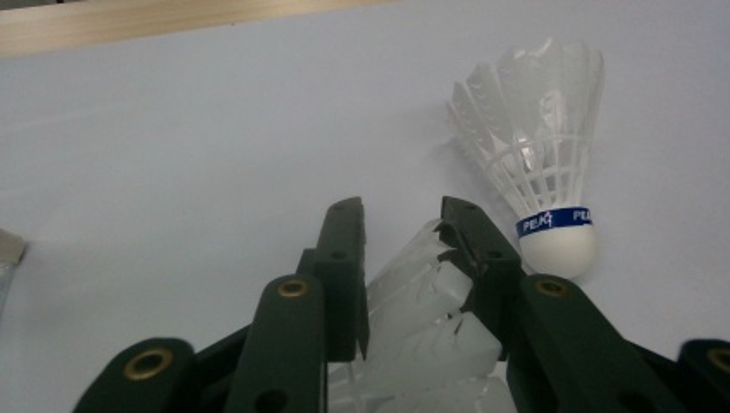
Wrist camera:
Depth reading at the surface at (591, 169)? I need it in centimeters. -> About 17.5 centimetres from the camera.
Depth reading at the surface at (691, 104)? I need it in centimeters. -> About 20.5 centimetres from the camera.
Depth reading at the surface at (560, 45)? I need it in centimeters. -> About 13.3 centimetres from the camera.
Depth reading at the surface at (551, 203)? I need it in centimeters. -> About 13.2 centimetres from the camera.
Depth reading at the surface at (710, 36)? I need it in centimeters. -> About 24.4 centimetres from the camera.
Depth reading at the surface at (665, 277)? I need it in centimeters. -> About 14.4 centimetres from the camera.
